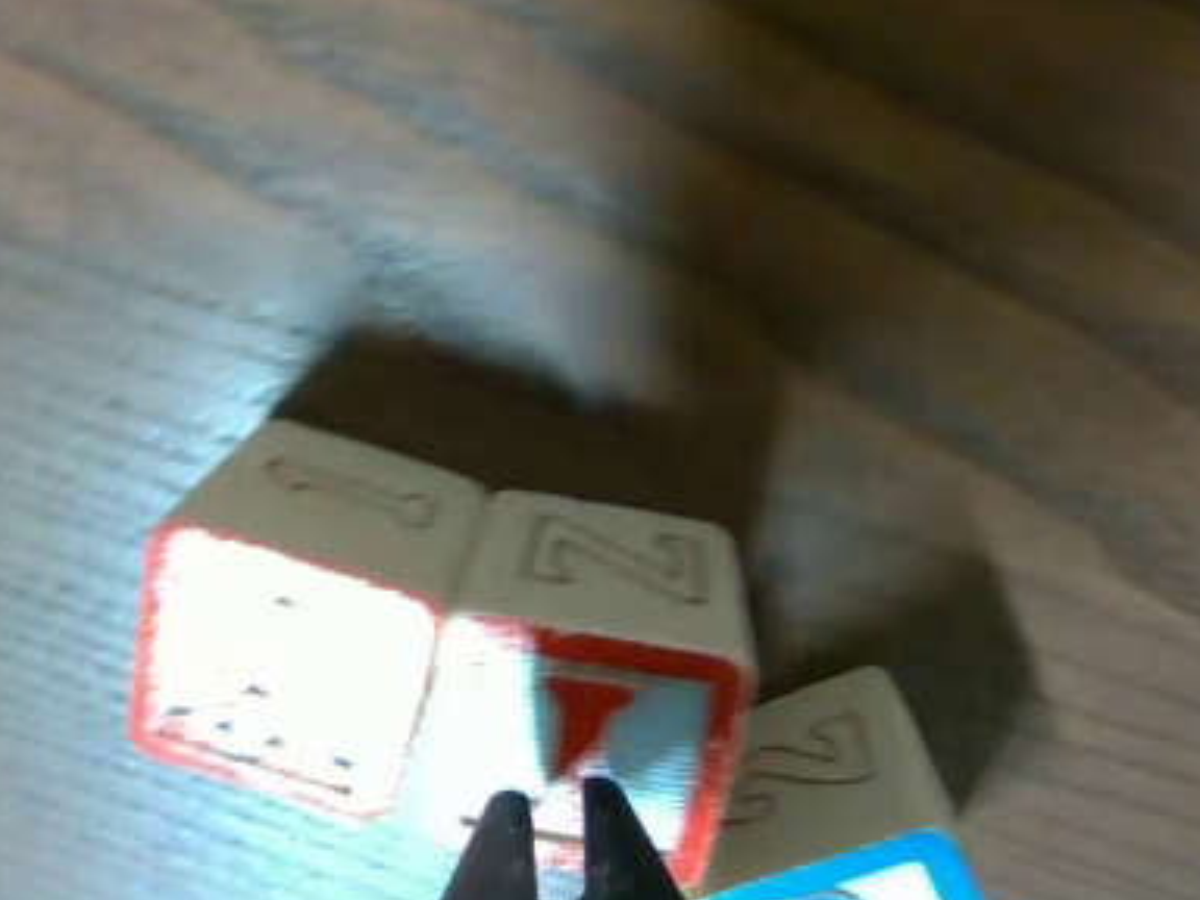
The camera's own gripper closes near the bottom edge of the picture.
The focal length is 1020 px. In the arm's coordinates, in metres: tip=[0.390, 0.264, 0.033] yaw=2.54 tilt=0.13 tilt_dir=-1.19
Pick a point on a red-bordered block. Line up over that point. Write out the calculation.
Red-bordered block: at (598, 676)
Going straight down, the gripper lands at: (560, 658)
Error right in the image ≈ 0.006 m
Error up in the image ≈ 0.014 m
Image right, in the arm's axes = (cos(yaw), sin(yaw)) = (cos(2.54), sin(2.54)) = (-0.824, 0.566)
Image up, in the arm's axes = (-sin(yaw), cos(yaw)) = (-0.566, -0.824)
Move = error right × image right + error up × image up = 0.006 × (-0.824, 0.566) + 0.014 × (-0.566, -0.824) = (-0.013, -0.008) m
New position = tip + move = (0.390, 0.264) + (-0.013, -0.008) = (0.377, 0.256) m
Distance to move = √((-0.013)² + (-0.008)²) = 0.015 m
Already lined up (within 0.02 m)? 0.015 < 0.02, so yes
